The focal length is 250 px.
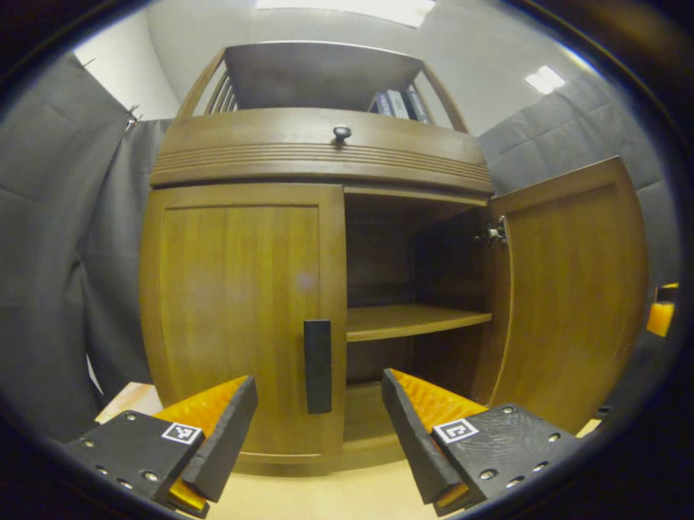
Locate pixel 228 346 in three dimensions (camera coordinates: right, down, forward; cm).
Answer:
(-14.5, 12.5, 26.1)

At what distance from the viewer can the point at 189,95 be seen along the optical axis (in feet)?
1.044

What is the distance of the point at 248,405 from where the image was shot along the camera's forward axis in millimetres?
120

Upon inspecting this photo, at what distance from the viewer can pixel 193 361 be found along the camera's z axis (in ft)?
0.803

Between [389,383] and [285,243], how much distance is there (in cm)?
21.9

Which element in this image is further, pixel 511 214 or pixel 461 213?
pixel 461 213

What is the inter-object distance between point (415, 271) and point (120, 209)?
3.839 ft

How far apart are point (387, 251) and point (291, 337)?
46.5 centimetres

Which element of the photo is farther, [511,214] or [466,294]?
[466,294]

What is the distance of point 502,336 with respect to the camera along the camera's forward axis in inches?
13.03

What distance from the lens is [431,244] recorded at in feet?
1.937

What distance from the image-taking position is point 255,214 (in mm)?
289

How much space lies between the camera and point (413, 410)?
99 millimetres

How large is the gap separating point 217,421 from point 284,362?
0.665ft

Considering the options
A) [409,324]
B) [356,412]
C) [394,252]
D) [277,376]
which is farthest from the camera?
[394,252]

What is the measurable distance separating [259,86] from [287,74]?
119 mm

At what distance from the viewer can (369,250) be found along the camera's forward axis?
0.671 meters

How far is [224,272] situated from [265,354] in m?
0.128

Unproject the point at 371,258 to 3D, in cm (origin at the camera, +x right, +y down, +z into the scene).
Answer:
(6.8, -0.3, 67.1)

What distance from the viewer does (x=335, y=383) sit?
0.918ft

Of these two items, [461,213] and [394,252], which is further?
[394,252]

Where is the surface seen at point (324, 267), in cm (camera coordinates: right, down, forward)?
(-2.8, 1.1, 30.0)

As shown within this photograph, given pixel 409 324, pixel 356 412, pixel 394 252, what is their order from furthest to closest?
pixel 394 252 > pixel 356 412 > pixel 409 324
